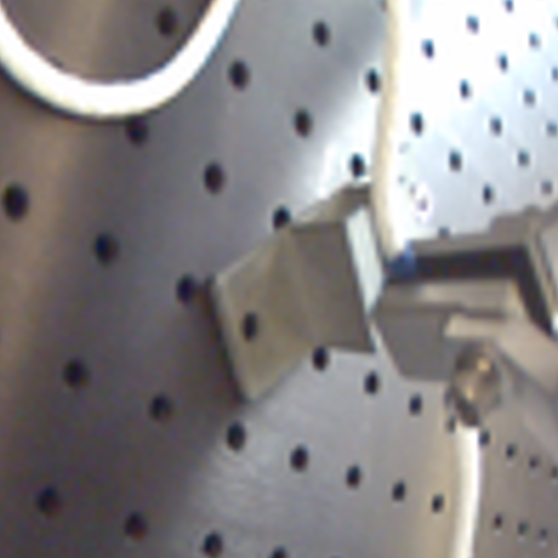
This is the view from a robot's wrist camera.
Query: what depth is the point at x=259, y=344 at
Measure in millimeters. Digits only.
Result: 166
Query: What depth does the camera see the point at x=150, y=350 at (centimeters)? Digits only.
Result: 15.0
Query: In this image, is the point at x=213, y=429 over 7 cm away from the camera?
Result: Yep
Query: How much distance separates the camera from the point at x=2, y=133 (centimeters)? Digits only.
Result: 12.7
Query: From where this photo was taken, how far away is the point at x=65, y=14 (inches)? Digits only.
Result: 5.3
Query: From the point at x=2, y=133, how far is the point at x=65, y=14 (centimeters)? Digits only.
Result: 2.8
